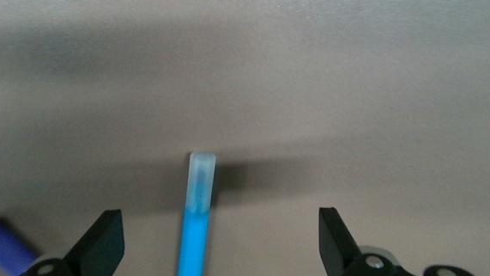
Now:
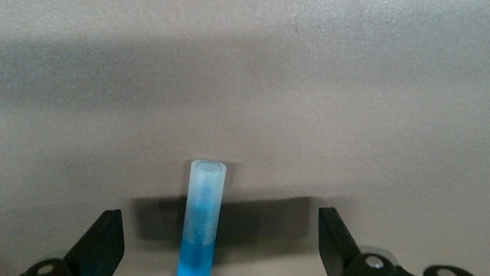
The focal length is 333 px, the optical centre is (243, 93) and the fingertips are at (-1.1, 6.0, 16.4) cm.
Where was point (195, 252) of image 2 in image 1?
[194, 218]
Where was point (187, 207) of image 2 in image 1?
[188, 185]
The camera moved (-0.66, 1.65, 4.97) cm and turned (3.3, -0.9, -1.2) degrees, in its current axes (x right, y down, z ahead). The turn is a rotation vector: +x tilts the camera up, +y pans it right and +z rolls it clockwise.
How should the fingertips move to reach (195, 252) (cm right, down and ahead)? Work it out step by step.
Match in image 1: (194, 218)
Lens distortion: small
Corrected for the turn = (194, 218) rotated by (-3.3, 0.9, 1.2) degrees = (195, 239)
Disparity in y = 239 - 252 = -13 px
Pixels from centre = 239 - 93 = 146 px
Depth = (focal length * move down - pixels from centre * move ahead) / disparity = (333 * 1.65 - 146 * 4.97) / (-13) = (549.45 - 725.62) / (-13) = -176.17 / (-13) = 13.6 cm
Right of the camera = (x - centre x) * depth / focal length = (195 - 243) * 13.6 / 333 = -2.0 cm
Down from the camera = (y - centre y) * depth / focal length = (252 - 93) * 13.6 / 333 = 6.5 cm
From the fingertips = (right, down, depth) - fingertips = (-2.0, 6.5, 13.6) - (-1.1, 6.0, 16.4) = (-0.9, 0.5, -2.8) cm
Would closing now pinch that exact spot? maybe
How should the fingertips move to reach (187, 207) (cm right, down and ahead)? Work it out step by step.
Match in image 1: (188, 185)
Lens distortion: small
Corrected for the turn = (188, 185) rotated by (-3.3, 0.9, 1.2) degrees = (190, 205)
Disparity in x = 190 - 187 = 3 px, too small to triangulate
Depth by eye: about 14.6 cm
Right of the camera = (x - centre x) * depth / focal length = (187 - 243) * 14.6 / 333 = -2.5 cm
Down from the camera = (y - centre y) * depth / focal length = (207 - 93) * 14.6 / 333 = 5.0 cm
From the fingertips = (right, down, depth) - fingertips = (-2.5, 5.0, 14.6) - (-1.1, 6.0, 16.4) = (-1.4, -1.0, -1.8) cm
Would closing now pinch that exact spot? maybe
